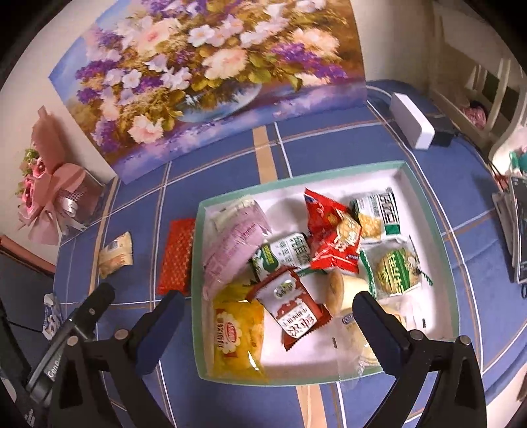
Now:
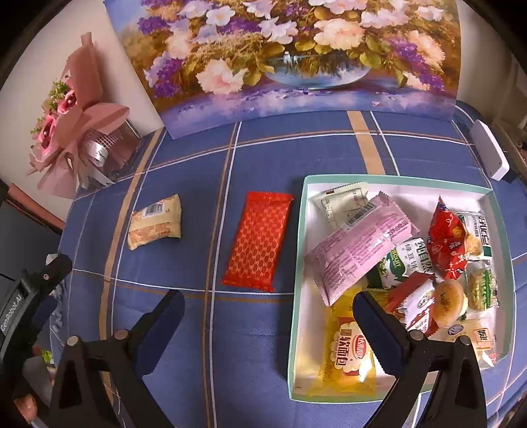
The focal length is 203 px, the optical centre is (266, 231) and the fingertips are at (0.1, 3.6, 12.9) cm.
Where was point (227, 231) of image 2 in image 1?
[160, 254]
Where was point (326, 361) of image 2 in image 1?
[213, 345]
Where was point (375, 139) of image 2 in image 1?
[274, 149]
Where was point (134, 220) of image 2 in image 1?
[101, 256]
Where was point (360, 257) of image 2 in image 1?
[221, 260]
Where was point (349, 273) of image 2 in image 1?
[217, 273]
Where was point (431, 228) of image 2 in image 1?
[309, 222]
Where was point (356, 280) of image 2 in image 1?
[228, 279]
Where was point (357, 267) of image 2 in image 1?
[222, 268]
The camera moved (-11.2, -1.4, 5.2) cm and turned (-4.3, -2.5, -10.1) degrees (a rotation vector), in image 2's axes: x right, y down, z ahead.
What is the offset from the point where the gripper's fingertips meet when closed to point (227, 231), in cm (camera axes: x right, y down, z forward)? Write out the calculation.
In image 1: (160, 254)
Lens distortion: too large to triangulate
Depth ≈ 24.8 cm
Right of the camera = (x - centre x) × depth / focal length = (227 - 266) × 24.8 / 203 = -4.8 cm
Down from the camera = (y - centre y) × depth / focal length = (231 - 231) × 24.8 / 203 = 0.0 cm
From the fingertips = (right, down, depth) - fingertips = (-4.8, 0.0, 24.8) - (0.1, 3.6, 12.9) = (-4.9, -3.6, 11.9) cm
Between the fingers? no
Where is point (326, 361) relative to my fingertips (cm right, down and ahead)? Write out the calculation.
In image 1: (213, 345)
Lens distortion: too large to triangulate
Depth ≈ 13.6 cm
Right of the camera ≈ 4.9 cm
Down from the camera ≈ 10.5 cm
From the fingertips = (right, down, depth) - fingertips = (4.9, 10.5, 13.6) - (0.1, 3.6, 12.9) = (4.8, 6.9, 0.7) cm
Between the fingers? no
